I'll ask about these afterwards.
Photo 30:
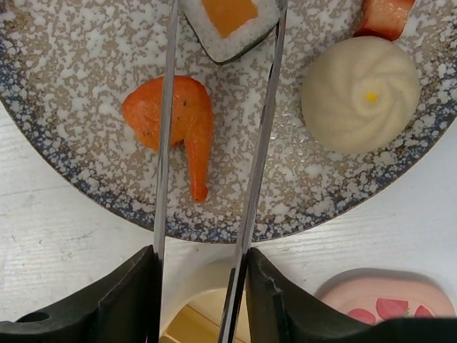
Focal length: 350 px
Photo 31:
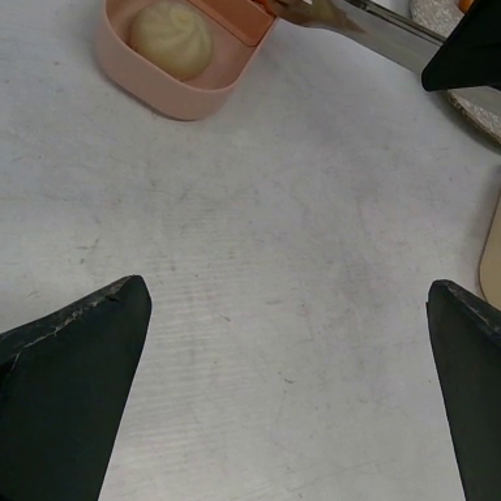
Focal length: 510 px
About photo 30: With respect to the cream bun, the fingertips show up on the left side of the frame.
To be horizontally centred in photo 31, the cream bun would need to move right.
